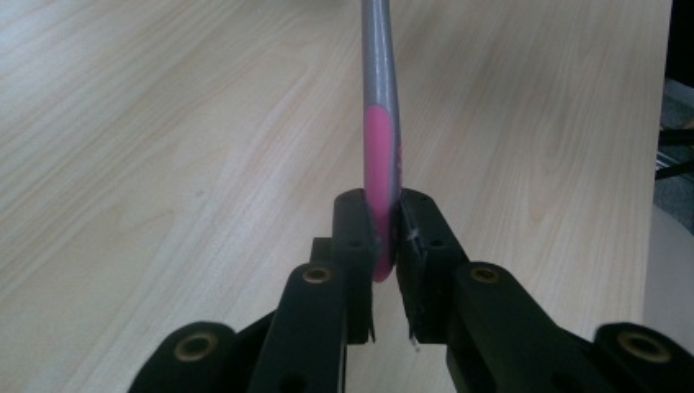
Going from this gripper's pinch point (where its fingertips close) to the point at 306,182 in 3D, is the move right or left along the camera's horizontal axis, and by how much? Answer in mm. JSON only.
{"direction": "left", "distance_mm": 31}

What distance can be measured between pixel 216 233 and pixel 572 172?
213mm

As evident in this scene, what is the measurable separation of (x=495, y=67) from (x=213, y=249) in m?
0.219

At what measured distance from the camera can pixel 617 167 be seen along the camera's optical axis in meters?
0.232

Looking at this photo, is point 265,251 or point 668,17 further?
point 668,17

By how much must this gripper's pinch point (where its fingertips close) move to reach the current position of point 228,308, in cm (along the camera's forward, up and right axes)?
(4.2, -4.2, -6.2)

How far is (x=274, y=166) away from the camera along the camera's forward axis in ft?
0.611

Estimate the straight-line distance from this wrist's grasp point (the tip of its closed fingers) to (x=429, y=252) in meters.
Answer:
0.045

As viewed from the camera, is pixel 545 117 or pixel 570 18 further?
pixel 570 18

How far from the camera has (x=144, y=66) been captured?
0.196m

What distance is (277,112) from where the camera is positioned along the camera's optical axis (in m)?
0.200

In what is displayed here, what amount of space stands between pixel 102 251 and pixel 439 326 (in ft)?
0.490

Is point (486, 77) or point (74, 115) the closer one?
point (74, 115)

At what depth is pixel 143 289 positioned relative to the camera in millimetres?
152

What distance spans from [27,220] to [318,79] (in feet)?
0.522

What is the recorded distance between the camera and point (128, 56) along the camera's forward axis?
197mm

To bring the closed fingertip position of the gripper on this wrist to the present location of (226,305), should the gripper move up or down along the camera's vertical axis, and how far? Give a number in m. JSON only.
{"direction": "down", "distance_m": 0.040}

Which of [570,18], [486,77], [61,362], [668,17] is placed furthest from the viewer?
[668,17]

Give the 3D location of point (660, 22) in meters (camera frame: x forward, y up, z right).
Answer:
(0.318, 0.157, 0.282)

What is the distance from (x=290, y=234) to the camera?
0.570ft

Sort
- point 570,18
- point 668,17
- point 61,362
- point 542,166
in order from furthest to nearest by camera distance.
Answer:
point 668,17
point 570,18
point 542,166
point 61,362

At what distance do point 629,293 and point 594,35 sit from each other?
0.214 m

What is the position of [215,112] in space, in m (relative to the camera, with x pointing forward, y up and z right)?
(0.193, 0.046, -0.072)

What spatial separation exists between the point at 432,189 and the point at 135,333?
0.516 feet

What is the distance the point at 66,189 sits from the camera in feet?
0.532

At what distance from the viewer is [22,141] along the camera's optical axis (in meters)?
0.167

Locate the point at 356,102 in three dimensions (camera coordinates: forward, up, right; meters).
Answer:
(0.213, 0.057, 0.005)
